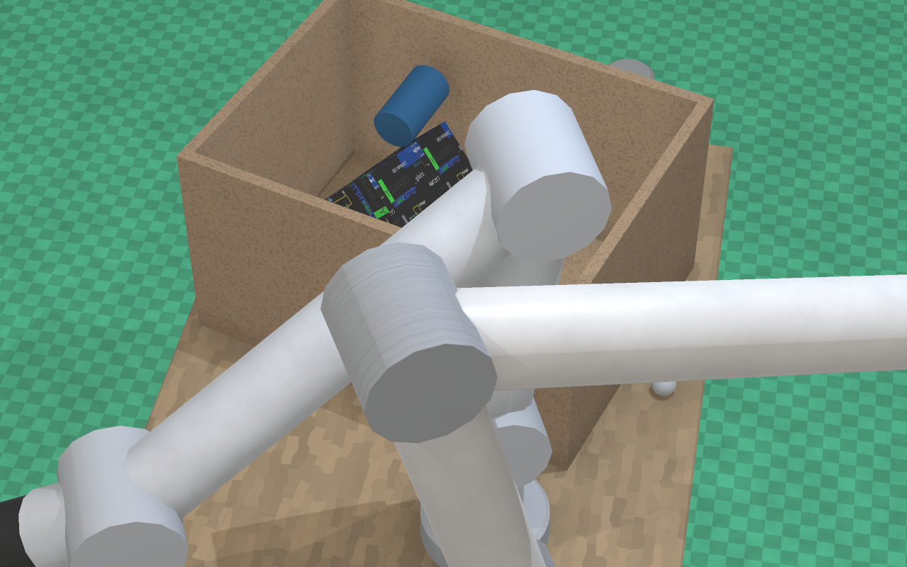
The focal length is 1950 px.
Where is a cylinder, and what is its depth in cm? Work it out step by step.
Pixel: (412, 105)
Opposite edges: (385, 139), (439, 72)
Size in pixels = sqrt((439 - 385)**2 + (139 - 72)**2) = 86 px
Physical size ~ 8.7 cm
Depth = focal length * physical size / size in pixels = 1950 * 8.7 / 86 = 197.3 cm
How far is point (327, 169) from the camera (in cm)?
204.1
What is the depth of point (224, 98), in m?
3.288
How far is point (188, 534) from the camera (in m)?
1.733
